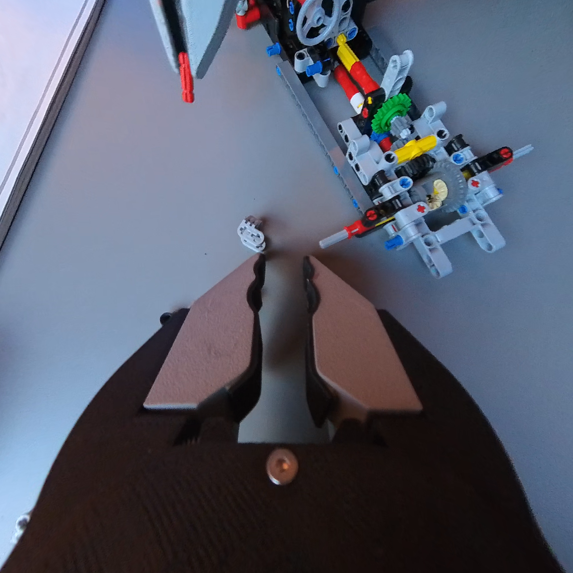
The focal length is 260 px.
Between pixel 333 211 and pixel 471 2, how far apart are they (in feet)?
0.640

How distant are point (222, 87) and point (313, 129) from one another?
0.071 meters

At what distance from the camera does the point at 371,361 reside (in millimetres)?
76

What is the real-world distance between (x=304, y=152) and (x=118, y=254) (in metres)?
0.130

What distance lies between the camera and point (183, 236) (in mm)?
157

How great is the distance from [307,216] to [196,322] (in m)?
0.100

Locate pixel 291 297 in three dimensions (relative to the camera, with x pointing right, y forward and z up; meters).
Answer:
(0.003, 0.152, -0.006)

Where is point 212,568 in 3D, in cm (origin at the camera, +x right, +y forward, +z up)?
(-1.1, 4.0, -4.1)

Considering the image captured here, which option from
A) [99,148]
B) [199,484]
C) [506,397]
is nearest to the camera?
[199,484]

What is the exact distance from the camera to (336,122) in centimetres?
17.2

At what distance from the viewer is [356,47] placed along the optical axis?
173 millimetres

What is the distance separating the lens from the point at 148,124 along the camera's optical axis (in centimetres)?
16.8

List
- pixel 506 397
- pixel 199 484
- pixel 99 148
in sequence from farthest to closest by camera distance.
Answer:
pixel 99 148 > pixel 506 397 > pixel 199 484

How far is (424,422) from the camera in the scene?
0.202 feet

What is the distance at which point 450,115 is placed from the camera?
0.174 metres

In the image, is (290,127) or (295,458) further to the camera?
(290,127)

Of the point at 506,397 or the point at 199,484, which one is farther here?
the point at 506,397

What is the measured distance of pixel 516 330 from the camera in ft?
0.495

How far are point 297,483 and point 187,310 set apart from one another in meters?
0.065

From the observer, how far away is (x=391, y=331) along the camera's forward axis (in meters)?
0.085

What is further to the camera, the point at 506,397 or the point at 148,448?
the point at 506,397

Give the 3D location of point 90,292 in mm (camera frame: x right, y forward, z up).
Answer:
(-112, 150, -3)

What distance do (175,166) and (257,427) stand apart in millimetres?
161
